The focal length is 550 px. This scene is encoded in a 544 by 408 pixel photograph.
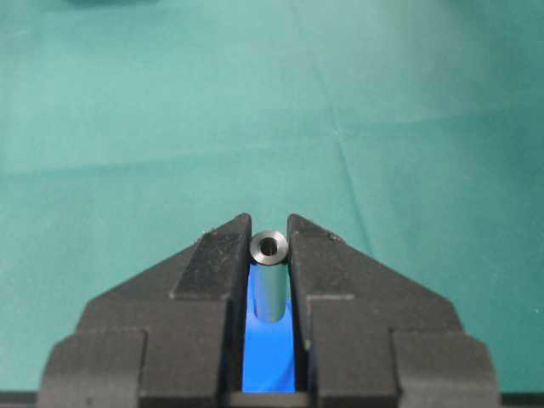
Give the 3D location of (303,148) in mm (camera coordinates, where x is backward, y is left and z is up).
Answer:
(-352, -22, 41)

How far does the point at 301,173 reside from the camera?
339 mm

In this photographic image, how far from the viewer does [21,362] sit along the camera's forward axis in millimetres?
271

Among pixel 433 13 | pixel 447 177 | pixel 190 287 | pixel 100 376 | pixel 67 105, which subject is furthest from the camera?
pixel 433 13

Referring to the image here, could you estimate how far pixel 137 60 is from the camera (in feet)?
1.31

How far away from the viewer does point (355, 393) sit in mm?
77

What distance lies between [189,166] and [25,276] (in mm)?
113

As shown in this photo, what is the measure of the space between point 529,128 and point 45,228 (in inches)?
12.17

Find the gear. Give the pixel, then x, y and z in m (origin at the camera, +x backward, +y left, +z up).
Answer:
(270, 353), at (-0.228, -0.001, -0.058)

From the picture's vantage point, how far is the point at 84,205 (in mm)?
326

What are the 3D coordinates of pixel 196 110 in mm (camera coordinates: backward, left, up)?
(-371, 48, 69)

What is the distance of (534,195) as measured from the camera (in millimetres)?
330

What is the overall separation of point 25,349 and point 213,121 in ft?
0.59

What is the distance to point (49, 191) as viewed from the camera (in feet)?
1.09

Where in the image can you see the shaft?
[270,276]

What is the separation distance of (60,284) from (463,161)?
249mm

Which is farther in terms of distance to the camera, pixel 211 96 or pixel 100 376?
pixel 211 96

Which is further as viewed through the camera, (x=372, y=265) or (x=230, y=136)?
(x=230, y=136)

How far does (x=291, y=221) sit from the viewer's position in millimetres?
145
